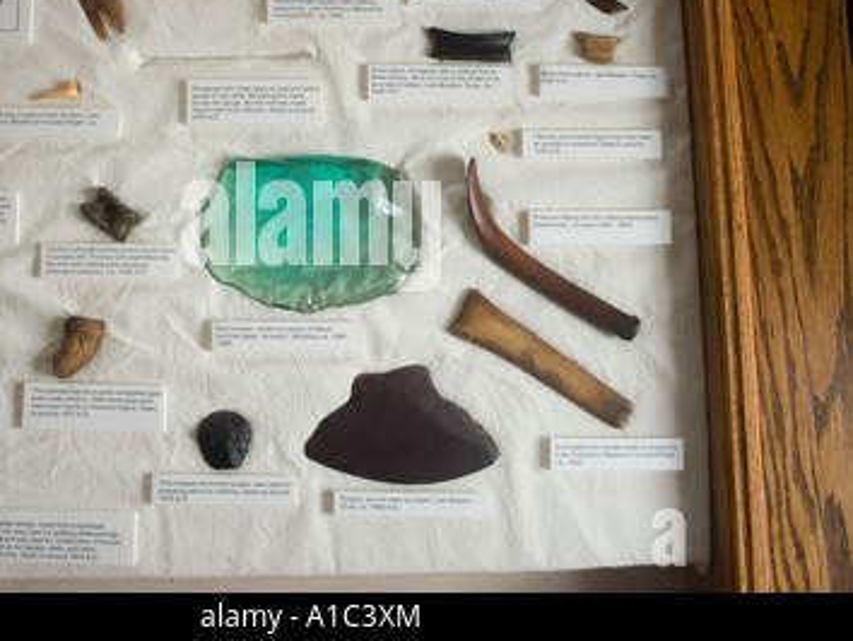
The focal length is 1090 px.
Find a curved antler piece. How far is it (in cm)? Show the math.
Position in the image: (543, 273)
Edges: (471, 213), (632, 338)
Size in pixels = sqrt((632 - 471)**2 + (338 - 213)**2) = 204 px
Real size ~ 10.7 cm
Depth = focal length * real size / size in pixels = 1090 * 10.7 / 204 = 57.2 cm
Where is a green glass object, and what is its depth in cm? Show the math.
Position in the image: (312, 232)
Edges: (206, 230), (418, 232)
Size in pixels = sqrt((418 - 206)**2 + (232 - 230)**2) = 212 px
Real size ~ 11.2 cm
Depth = focal length * real size / size in pixels = 1090 * 11.2 / 212 = 57.6 cm
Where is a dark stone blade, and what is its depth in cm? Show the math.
Position in the image: (401, 432)
Edges: (316, 427), (495, 444)
Size in pixels = sqrt((495 - 316)**2 + (444 - 427)**2) = 180 px
Real size ~ 9.3 cm
Depth = focal length * real size / size in pixels = 1090 * 9.3 / 180 = 56.3 cm
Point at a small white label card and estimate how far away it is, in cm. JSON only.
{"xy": [59, 538], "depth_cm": 55.7}
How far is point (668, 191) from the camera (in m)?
0.577
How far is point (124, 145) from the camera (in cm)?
58.1
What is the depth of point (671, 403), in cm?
56.8
